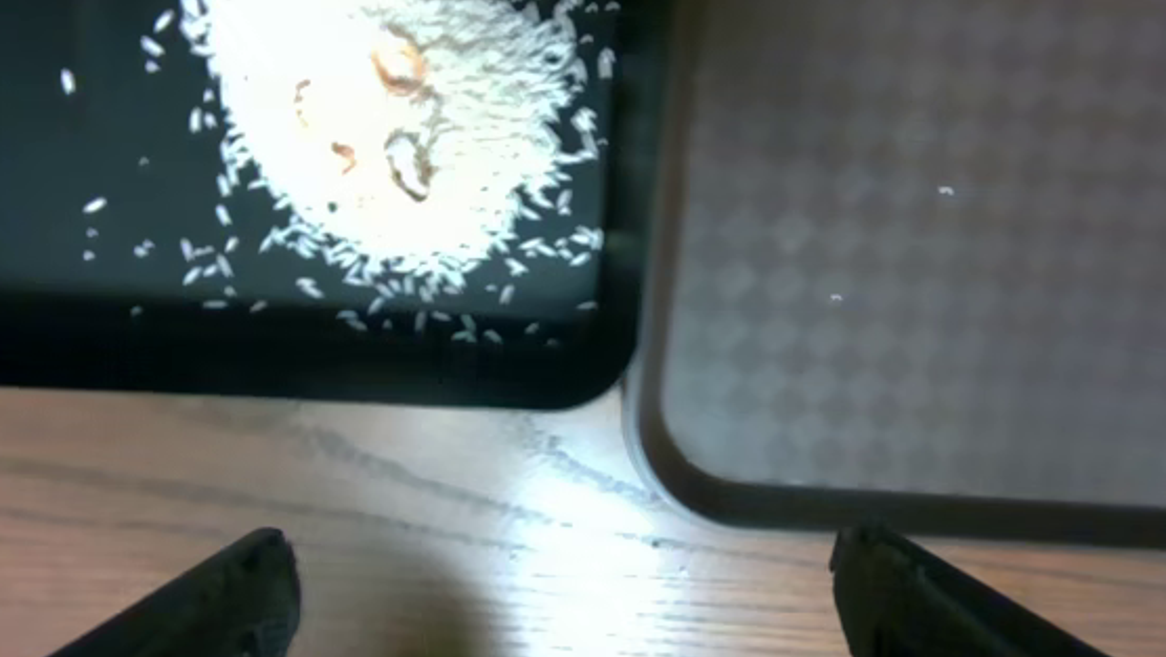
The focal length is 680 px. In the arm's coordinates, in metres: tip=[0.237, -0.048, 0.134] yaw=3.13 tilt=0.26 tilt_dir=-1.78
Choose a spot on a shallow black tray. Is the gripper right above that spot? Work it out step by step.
Shallow black tray: pixel (7, 315)
Spot straight below the gripper: (535, 335)
Error right in the image ≈ -0.178 m
Error up in the image ≈ 0.006 m
Image right, in the arm's axes = (cos(yaw), sin(yaw)) = (cos(3.13), sin(3.13)) = (-1.000, 0.012)
Image up, in the arm's axes = (-sin(yaw), cos(yaw)) = (-0.012, -1.000)
Move = error right × image right + error up × image up = -0.178 × (-1.000, 0.012) + 0.006 × (-0.012, -1.000) = (0.178, -0.008) m
New position = tip + move = (0.237, -0.048) + (0.178, -0.008) = (0.415, -0.056) m
Length of the move = √(0.178² + (-0.008)²) = 0.178 m
Lined up (within 0.02 m)? 0.178 ≥ 0.02, so no
